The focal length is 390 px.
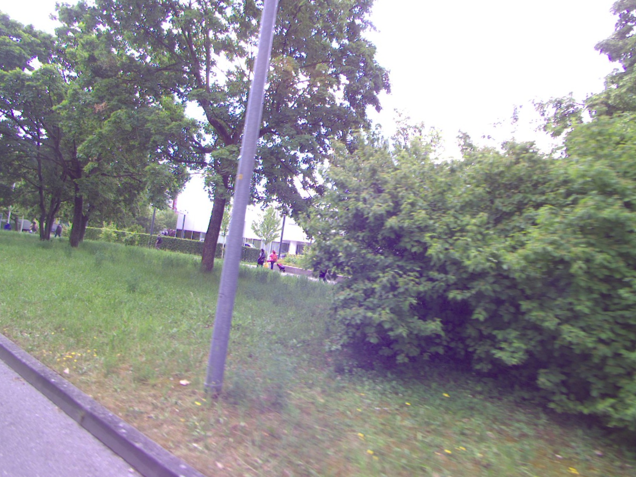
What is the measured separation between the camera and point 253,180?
147 inches

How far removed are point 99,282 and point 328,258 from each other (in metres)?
5.72

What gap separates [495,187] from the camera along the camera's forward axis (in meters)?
5.41

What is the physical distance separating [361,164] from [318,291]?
23.5 feet

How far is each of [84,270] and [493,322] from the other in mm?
9753

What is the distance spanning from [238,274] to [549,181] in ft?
13.1

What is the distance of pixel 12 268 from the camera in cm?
905

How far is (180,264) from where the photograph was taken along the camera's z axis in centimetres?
1421

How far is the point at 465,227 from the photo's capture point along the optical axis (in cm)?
464

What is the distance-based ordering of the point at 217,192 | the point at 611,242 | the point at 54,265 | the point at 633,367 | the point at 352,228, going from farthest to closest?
the point at 54,265 → the point at 217,192 → the point at 352,228 → the point at 611,242 → the point at 633,367

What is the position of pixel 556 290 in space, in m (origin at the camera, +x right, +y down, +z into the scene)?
(2.54, 0.53, 4.10)

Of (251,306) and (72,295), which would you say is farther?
(251,306)

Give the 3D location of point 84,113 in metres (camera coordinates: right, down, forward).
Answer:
(-6.66, -3.43, 11.45)

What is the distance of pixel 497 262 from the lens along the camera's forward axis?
4168 mm

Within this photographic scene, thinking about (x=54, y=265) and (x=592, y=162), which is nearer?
(x=592, y=162)

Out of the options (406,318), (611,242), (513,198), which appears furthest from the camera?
(513,198)

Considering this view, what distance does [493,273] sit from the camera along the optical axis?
4.38 meters

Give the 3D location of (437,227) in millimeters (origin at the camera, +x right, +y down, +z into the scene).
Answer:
(1507, -135, 4922)

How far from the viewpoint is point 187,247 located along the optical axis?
1586 inches

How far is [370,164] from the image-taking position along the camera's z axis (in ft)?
20.5

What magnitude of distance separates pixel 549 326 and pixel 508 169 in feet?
7.02

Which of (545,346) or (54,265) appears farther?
(54,265)

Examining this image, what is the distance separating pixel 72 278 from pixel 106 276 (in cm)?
97
